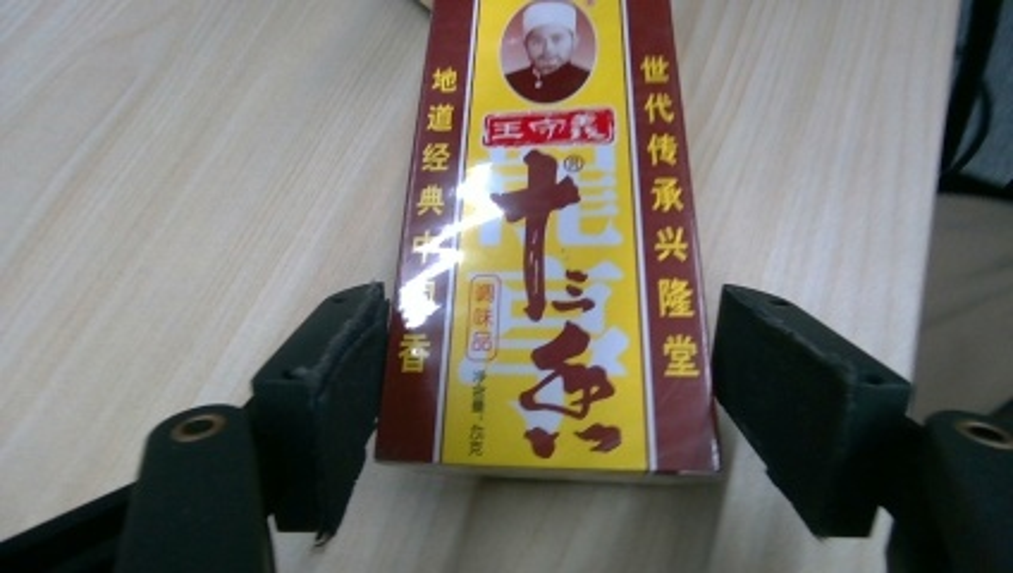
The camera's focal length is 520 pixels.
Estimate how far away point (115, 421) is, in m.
0.125
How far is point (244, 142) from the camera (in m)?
0.153
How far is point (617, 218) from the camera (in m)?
0.100
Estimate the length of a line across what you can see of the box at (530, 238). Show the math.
True size ≈ 5.7 cm
Endpoints: (402, 238), (696, 238)
Size in the image = 696 - 402 = 294 px
